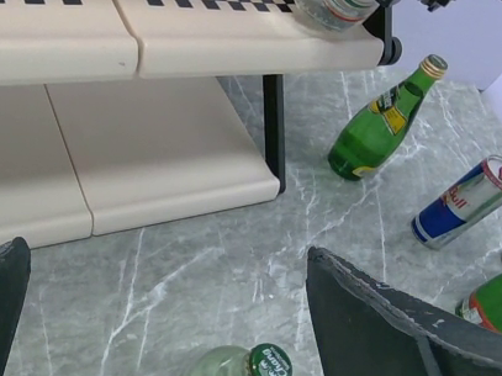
If the green bottle seen at (375, 132) and the green cap seen at (268, 360) were each packed in a box cut exactly to size, which box would the green bottle seen at (375, 132) go into, the smaller box or the bigger box?
Options: the smaller box | the bigger box
the bigger box
If you removed whichever of the green bottle seen at (375, 132) or the green cap seen at (268, 360) is further right in the image, which would remain?
Options: the green cap | the green bottle
the green cap
Scanning the photo from top to bottom, which of the green cap seen at (268, 360) or the green bottle seen at (375, 132) would you reach first?
Options: the green cap | the green bottle
the green bottle
If I tell you to grab whichever is farther right in the image, which do you take, the green bottle seen at (375, 132) or the green cap seen at (268, 360)?
Options: the green cap | the green bottle
the green bottle
A rope from the camera is just long enough to reach the green bottle seen at (375, 132). Would it reach the green cap seen at (268, 360) too?
Options: yes | no
yes
